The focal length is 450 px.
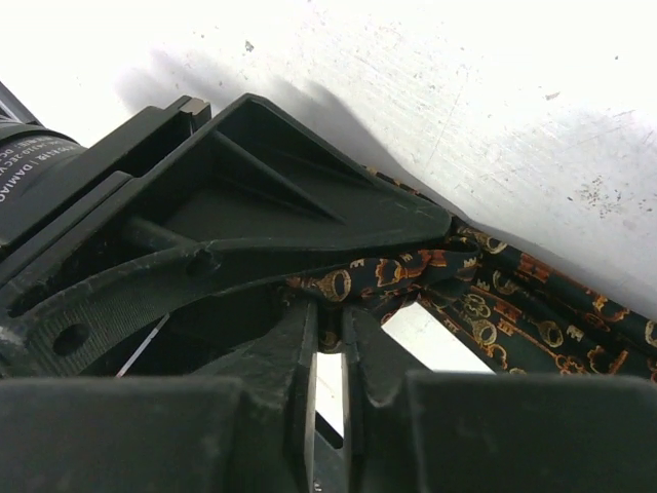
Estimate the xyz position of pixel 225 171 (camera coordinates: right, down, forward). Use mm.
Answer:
(-34, -25, 148)

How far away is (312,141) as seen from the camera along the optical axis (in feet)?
0.503

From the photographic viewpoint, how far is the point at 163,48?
22.2 centimetres

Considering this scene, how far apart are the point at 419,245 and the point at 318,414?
0.221 metres

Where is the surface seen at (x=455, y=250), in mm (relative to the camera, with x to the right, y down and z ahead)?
(43, 1, 151)

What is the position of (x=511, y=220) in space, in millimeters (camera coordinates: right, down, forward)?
(57, -8, 138)

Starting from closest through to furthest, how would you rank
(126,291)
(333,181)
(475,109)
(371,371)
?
(371,371), (126,291), (475,109), (333,181)

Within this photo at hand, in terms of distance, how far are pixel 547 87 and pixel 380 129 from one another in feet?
0.190

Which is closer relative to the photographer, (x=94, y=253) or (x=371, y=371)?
(x=371, y=371)

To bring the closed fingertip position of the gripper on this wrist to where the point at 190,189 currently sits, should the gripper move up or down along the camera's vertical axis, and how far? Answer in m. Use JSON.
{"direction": "up", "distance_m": 0.036}

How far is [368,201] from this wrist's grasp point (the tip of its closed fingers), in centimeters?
3.5

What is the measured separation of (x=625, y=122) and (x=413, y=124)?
0.061 meters

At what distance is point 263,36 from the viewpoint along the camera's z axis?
17.2cm

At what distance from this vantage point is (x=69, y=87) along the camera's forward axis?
33.4 centimetres

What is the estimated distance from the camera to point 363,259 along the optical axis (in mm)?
141

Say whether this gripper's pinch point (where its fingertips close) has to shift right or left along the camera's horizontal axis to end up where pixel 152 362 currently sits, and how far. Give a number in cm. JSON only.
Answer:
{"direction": "left", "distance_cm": 5.3}

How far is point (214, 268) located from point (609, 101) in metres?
0.107

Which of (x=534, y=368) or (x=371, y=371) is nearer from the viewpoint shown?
(x=371, y=371)

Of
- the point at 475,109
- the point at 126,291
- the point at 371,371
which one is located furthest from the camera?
the point at 475,109

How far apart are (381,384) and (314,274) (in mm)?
68

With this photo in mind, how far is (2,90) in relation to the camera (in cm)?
47.5

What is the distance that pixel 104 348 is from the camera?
10.7 cm

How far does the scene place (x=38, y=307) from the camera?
95 millimetres

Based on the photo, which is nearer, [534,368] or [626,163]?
[626,163]

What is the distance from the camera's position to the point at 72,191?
4.75 inches

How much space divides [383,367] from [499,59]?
87 mm

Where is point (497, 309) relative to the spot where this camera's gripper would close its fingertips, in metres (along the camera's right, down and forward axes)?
(0.057, 0.003, 0.001)
